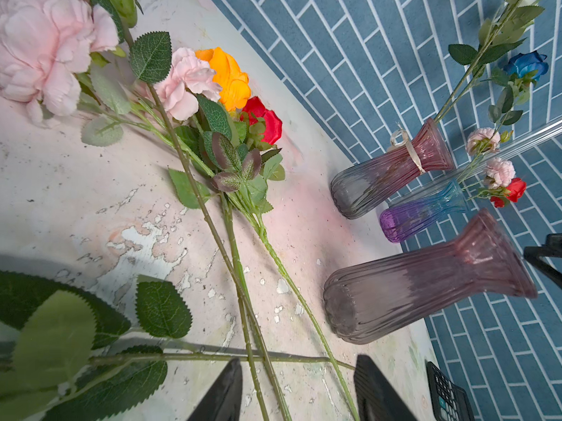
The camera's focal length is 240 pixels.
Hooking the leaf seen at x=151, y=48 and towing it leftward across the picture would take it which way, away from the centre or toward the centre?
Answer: away from the centre
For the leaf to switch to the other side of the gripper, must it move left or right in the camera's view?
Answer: right
